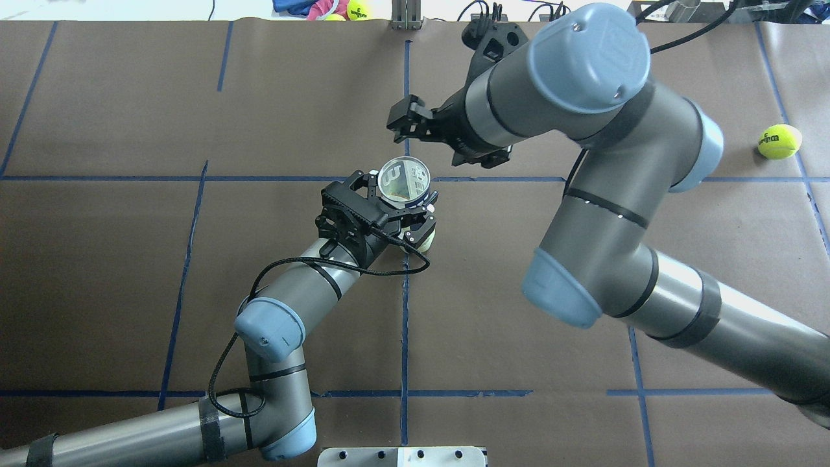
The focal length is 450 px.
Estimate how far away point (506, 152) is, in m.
0.542
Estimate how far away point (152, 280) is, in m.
0.821
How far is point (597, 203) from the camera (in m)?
0.380
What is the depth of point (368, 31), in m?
1.025
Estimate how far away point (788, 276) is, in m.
0.831
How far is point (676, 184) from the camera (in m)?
0.398
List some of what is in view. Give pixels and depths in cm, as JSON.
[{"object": "blue cloth", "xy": [299, 8], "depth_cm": 117.1}, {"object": "pink cloth", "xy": [321, 8], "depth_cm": 116.0}, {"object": "spare tennis ball on desk", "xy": [356, 10], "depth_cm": 112.3}, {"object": "aluminium frame post", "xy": [406, 14], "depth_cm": 99.2}]
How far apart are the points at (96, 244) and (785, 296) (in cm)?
126.5
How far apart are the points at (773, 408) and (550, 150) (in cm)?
58.9
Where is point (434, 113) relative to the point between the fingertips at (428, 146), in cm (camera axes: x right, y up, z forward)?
0.5, 1.7, -10.5
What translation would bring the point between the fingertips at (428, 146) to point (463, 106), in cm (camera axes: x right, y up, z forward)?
3.2, 1.0, -16.1
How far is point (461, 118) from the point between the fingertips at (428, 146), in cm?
16.5
